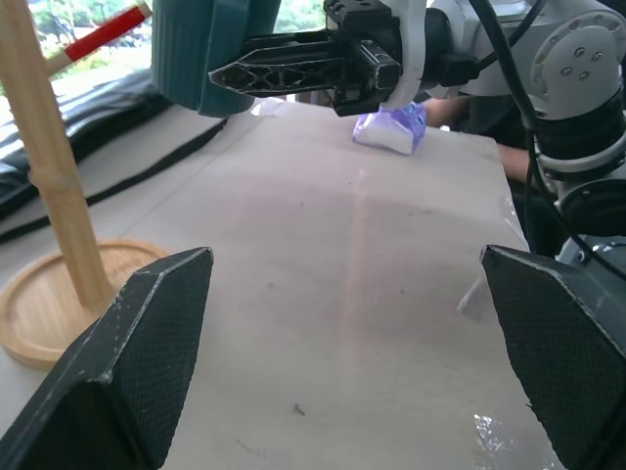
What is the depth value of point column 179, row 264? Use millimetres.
About 81 millimetres from the camera.

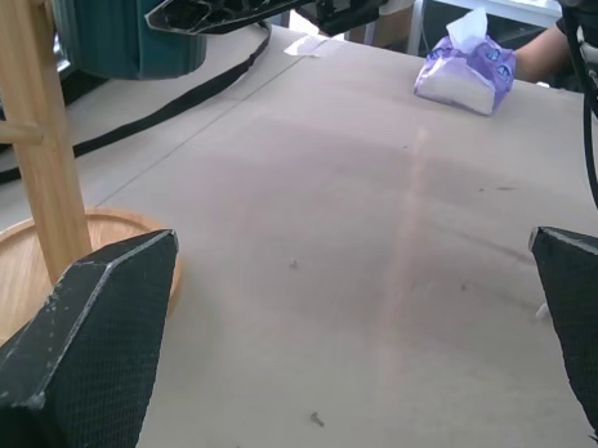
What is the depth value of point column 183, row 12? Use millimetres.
About 194 millimetres from the camera.

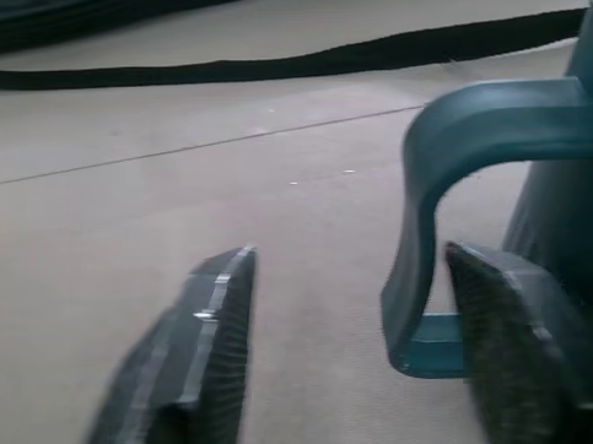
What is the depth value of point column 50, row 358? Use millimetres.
About 143 millimetres from the camera.

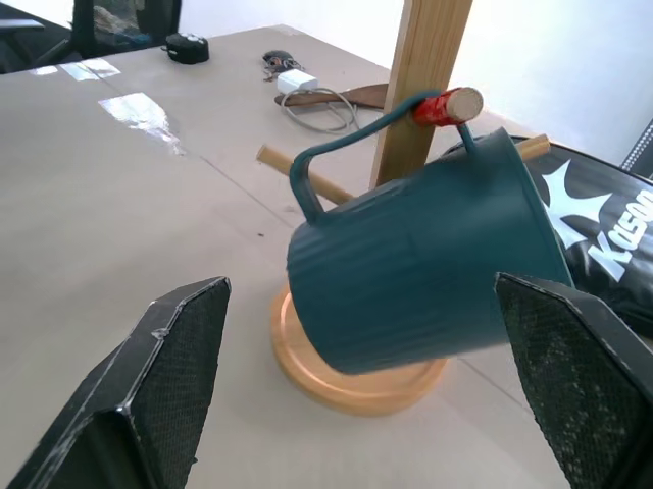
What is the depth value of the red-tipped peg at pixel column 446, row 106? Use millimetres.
About 144 millimetres from the camera.

